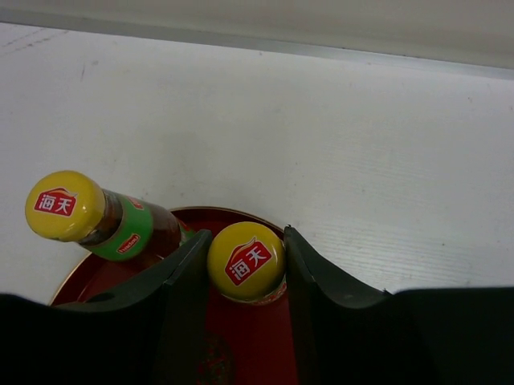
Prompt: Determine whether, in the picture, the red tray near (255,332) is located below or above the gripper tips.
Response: Below.

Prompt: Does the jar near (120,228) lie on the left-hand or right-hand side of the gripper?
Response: Left.

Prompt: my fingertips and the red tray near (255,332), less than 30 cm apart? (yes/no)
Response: Yes.

